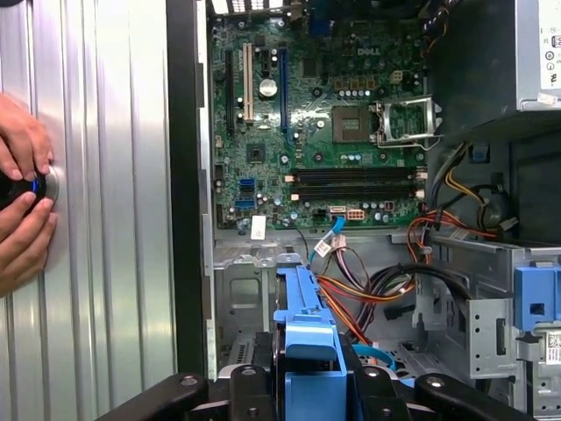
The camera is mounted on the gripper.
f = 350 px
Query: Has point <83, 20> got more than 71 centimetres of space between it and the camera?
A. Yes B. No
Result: B
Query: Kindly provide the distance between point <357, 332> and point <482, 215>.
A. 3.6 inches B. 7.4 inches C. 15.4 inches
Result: B
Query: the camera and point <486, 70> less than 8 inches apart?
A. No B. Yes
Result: A
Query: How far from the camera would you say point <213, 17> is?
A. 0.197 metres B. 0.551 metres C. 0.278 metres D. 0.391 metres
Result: D
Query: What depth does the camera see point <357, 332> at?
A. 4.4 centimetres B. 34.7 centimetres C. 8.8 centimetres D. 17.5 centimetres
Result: B
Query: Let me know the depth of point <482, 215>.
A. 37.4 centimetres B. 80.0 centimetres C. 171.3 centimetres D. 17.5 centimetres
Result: A
